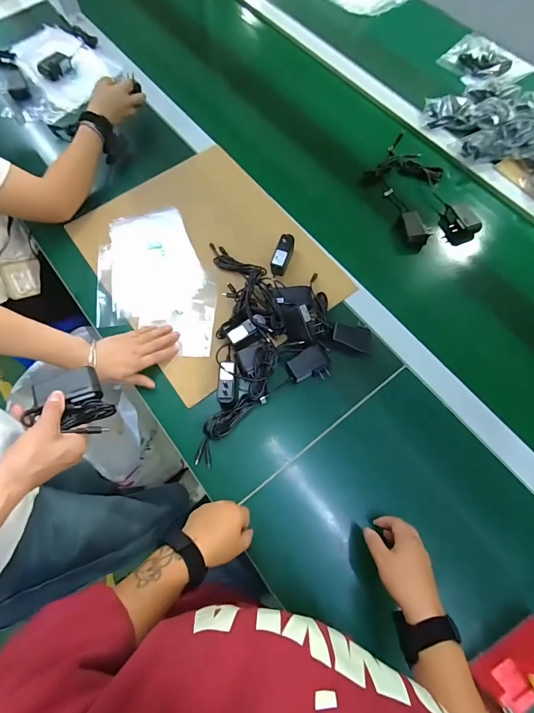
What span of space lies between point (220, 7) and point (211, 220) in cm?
93.0

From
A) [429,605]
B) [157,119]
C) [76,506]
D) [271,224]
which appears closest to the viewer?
[429,605]

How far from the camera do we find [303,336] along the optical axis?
617 millimetres

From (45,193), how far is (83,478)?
22.56 inches

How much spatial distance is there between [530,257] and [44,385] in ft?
3.38

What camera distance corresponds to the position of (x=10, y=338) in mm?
464

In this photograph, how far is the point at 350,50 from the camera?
1.02 metres

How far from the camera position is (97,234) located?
2.415ft

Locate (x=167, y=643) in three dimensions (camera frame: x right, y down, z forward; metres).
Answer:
(-0.067, 0.194, 0.244)

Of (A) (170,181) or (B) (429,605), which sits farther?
(A) (170,181)

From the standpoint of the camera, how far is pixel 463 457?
61.5 cm

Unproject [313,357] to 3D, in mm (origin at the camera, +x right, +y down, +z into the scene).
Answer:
(80, 1, 620)

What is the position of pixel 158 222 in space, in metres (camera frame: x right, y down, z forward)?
(-0.228, -0.279, 0.752)

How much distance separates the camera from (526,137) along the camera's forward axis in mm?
772

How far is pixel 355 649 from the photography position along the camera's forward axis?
290 mm

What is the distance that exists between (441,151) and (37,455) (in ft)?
3.29

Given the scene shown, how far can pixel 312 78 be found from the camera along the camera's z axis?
1058mm

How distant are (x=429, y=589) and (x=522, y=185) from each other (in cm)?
85.0

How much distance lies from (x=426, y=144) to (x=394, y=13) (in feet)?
1.47

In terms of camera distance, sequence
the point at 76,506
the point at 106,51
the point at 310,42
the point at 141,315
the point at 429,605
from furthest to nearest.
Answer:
the point at 310,42
the point at 106,51
the point at 141,315
the point at 76,506
the point at 429,605

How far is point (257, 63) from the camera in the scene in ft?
3.81

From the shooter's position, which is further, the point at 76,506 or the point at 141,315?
the point at 141,315

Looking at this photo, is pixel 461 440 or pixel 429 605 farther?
pixel 461 440
